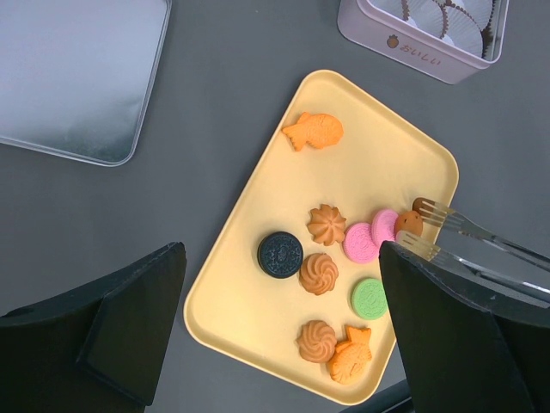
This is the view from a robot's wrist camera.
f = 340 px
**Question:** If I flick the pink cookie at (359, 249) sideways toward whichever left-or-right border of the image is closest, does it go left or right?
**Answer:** right

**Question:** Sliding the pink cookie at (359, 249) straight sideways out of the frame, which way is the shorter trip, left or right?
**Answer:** right

